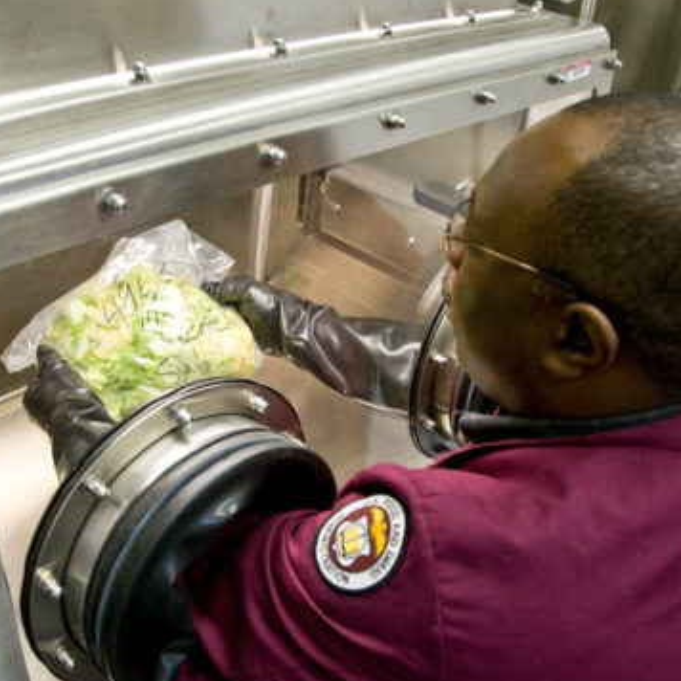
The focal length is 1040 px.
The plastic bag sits 109.0 centimeters from the camera.
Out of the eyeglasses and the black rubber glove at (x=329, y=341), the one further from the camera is the black rubber glove.
